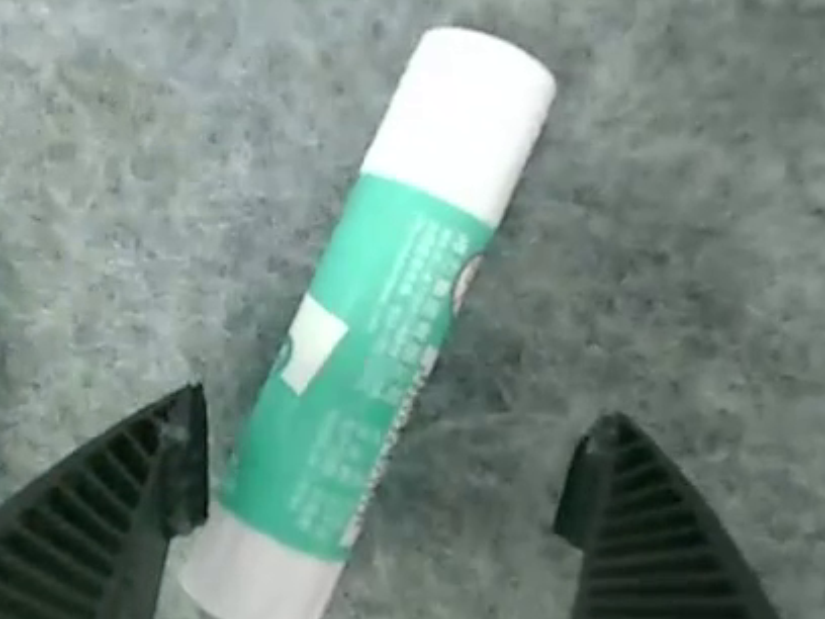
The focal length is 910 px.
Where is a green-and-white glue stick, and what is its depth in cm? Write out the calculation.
Position in the image: (443, 162)
Endpoints: (303, 304), (433, 363)
Size in pixels = sqrt((433 - 303)^2 + (363 - 304)^2) = 143 px
Physical size: about 2.0 cm
Distance from the camera = focal length * physical size / size in pixels = 910 * 2.0 / 143 = 12.7 cm
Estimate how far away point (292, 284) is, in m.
0.14
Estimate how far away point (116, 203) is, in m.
0.14
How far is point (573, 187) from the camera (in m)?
0.14
